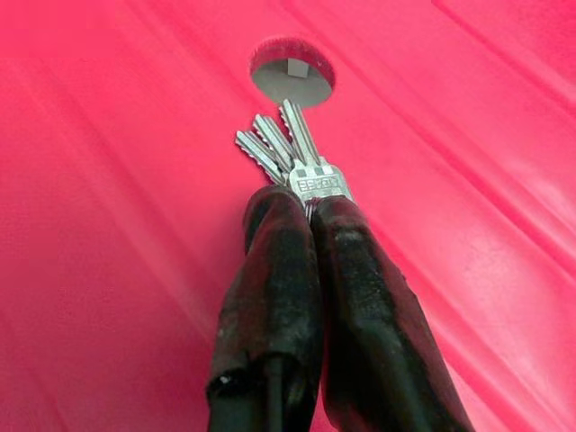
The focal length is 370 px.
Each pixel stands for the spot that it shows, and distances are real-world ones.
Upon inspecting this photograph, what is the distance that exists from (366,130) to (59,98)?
10.3 centimetres

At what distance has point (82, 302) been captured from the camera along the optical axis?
0.319ft

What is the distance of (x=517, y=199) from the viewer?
0.115 meters

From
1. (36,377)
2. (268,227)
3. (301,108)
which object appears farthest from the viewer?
(301,108)

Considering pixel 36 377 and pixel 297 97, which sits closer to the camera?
pixel 36 377

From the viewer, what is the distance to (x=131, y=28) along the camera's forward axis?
132 mm

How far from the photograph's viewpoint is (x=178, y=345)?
0.094 meters

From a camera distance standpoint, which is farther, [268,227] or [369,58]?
[369,58]

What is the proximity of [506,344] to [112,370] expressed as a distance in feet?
0.341

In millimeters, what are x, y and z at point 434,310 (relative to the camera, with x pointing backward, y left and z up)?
(-102, -41, -28)

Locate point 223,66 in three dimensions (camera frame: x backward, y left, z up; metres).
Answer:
(-0.129, 0.023, 0.051)

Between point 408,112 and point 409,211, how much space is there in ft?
0.121

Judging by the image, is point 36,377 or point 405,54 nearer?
point 36,377

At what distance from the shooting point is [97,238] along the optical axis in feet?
0.342

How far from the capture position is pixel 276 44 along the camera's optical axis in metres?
0.136

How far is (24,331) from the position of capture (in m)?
0.094

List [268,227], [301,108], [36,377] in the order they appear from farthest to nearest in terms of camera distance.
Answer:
[301,108] > [36,377] > [268,227]

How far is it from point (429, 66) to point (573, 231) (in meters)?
0.073

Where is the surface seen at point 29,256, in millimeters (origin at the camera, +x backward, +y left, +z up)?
(-101, 72, -13)

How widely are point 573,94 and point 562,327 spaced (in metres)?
0.084

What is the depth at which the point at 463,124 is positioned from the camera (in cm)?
12.5

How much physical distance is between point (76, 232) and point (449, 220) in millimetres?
111

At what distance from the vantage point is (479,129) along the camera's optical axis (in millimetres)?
125
